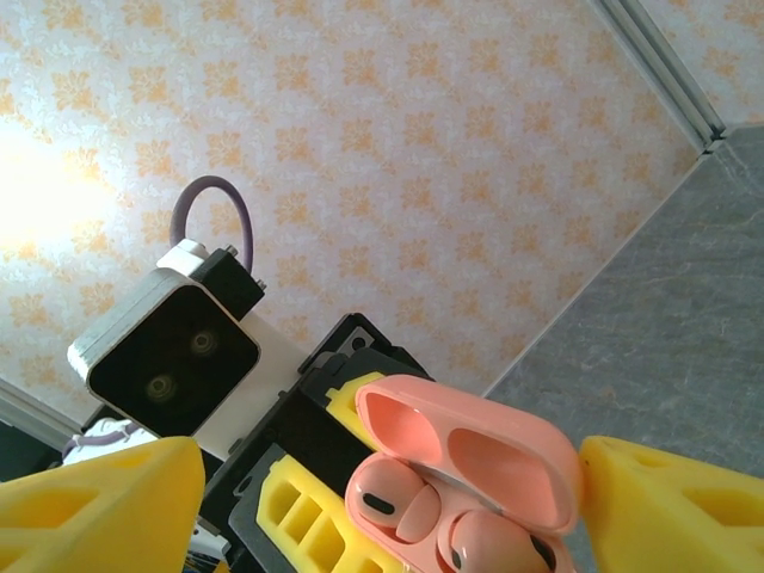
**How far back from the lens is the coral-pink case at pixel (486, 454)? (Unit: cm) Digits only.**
9.7

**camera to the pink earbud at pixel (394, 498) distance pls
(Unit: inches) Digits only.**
4.2

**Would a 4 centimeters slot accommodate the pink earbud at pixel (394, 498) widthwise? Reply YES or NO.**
YES

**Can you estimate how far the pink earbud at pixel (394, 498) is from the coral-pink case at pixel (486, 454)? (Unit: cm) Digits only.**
2.4

